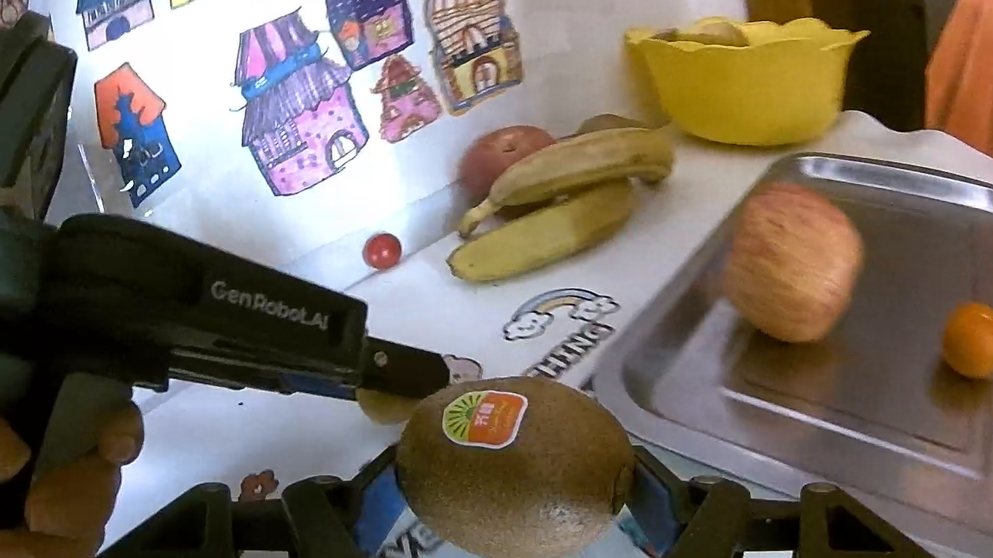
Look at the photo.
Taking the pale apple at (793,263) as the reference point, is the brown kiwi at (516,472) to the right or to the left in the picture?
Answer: Left
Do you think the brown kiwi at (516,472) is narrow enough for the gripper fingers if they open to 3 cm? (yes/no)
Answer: No
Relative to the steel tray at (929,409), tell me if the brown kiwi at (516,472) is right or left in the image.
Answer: Left
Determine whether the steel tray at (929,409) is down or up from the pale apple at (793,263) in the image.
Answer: Down
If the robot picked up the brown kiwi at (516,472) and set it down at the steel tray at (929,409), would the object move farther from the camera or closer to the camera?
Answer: Farther
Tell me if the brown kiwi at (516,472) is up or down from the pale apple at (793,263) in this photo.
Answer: Down
